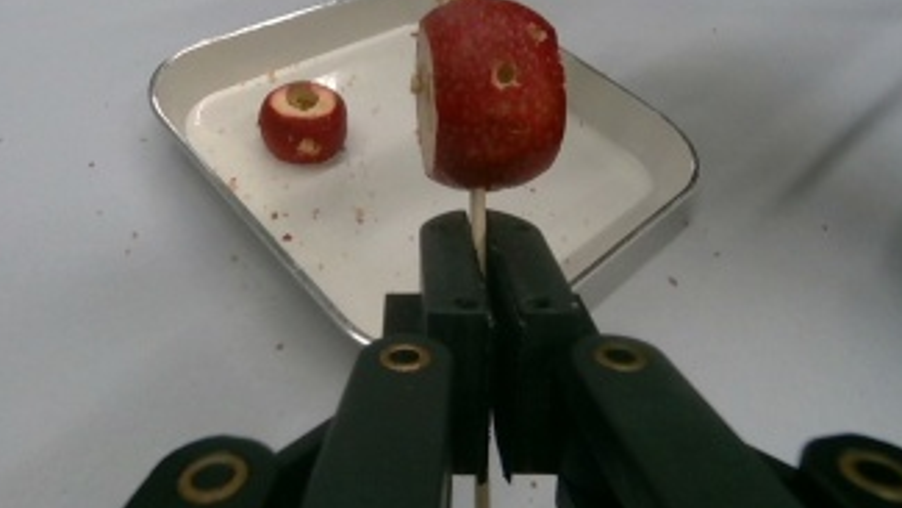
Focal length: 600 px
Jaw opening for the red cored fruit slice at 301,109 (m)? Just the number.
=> 0.028
